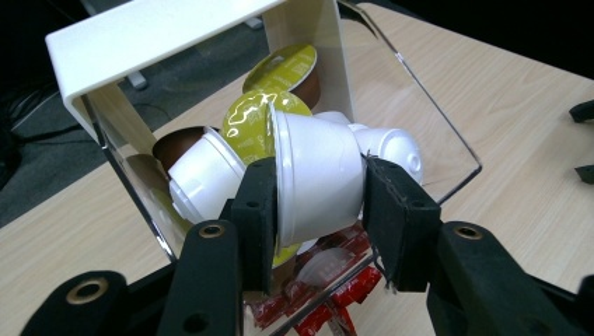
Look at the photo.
The surface at column 213, row 17 has a depth from the camera of 14.2 centimetres.
Of the surface at column 531, row 149 and the surface at column 240, row 56, the one sitting further away is the surface at column 531, row 149.
Of the two, the surface at column 484, row 269 and the surface at column 444, row 136, the one nearest the camera is the surface at column 484, row 269.
Measured from the camera, the farther of the surface at column 46, row 77 and the surface at column 458, row 255 is the surface at column 46, row 77.
A string stretched from the surface at column 46, row 77 to the surface at column 444, row 136 would measure 219.4 centimetres.
